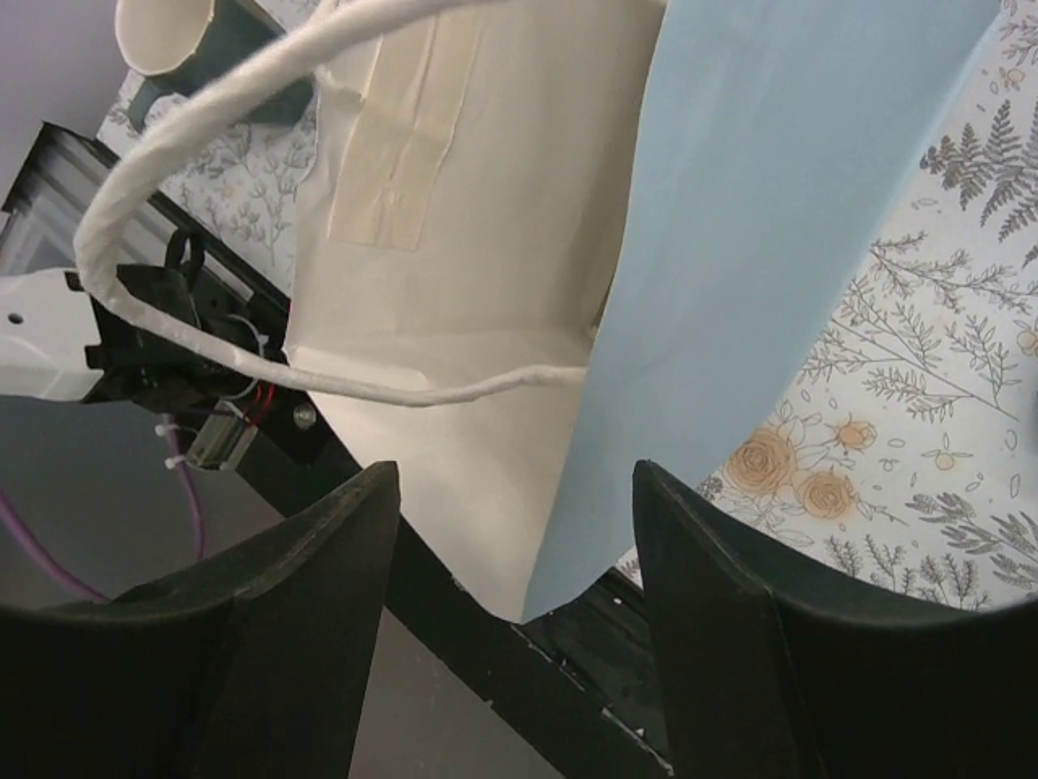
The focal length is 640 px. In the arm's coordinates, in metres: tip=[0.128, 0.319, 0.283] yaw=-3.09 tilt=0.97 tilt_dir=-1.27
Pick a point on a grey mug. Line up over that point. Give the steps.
Grey mug: at (182, 44)
Going straight down, the gripper lands at: (663, 451)
Gap right in the picture ~ -0.286 m
Gap up in the picture ~ 0.261 m
Picture right, in the arm's axes = (cos(yaw), sin(yaw)) = (cos(-3.09), sin(-3.09)) = (-0.999, -0.052)
Picture up, in the arm's axes = (-sin(yaw), cos(yaw)) = (0.052, -0.999)
Move = gap right * picture right + gap up * picture up = -0.286 * (-0.999, -0.052) + 0.261 * (0.052, -0.999) = (0.299, -0.246) m
Goal = tip + move = (0.128, 0.319) + (0.299, -0.246) = (0.427, 0.073) m
Distance to move = sqrt(0.299**2 + (-0.246)**2) = 0.387 m
Lined up to begin with (within 0.02 m)? 0.387 >= 0.02, so no
